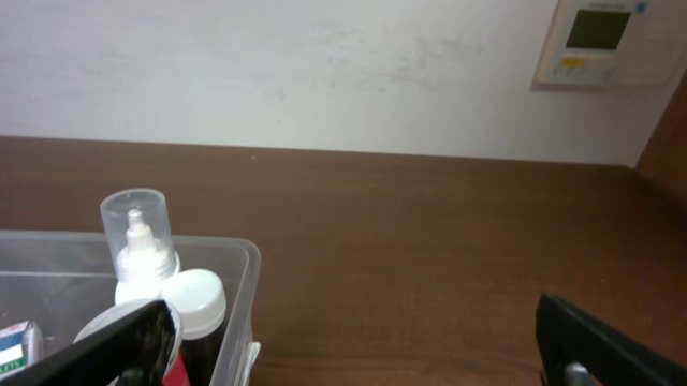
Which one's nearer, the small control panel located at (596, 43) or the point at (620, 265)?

the point at (620, 265)

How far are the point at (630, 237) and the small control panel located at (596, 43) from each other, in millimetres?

292 millimetres

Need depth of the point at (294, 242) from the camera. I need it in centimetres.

38.7 centimetres

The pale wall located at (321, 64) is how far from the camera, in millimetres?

545 millimetres

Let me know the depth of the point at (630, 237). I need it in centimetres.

42.9 centimetres

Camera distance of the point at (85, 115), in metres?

0.589 metres

